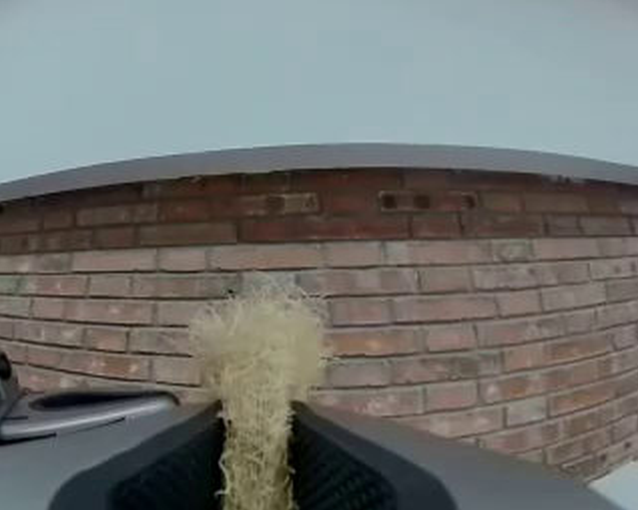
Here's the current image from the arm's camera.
- Checking: how far is point (392, 392) from my camera right now?
[A] 27.8 cm [B] 116.4 cm [C] 56.9 cm [D] 238.0 cm
- C
- How far off is point (63, 101) from point (199, 306)?
[A] 60.8 cm [B] 109.3 cm
- A
- How far does point (430, 39) lie from the point of view of this shot?
[A] 27.9 cm [B] 135.0 cm [C] 61.4 cm [D] 297.1 cm
- C
- please estimate depth for point (163, 450)
[A] 5.8 cm [B] 33.4 cm [C] 18.7 cm [D] 10.5 cm
- A
- what is distance of point (63, 101) to the camera
[A] 110.0 cm [B] 52.0 cm [C] 11.6 cm [D] 24.5 cm
- B
- Does point (322, 7) sit beyond the 49 cm mark from the camera?
[A] No [B] Yes
- B
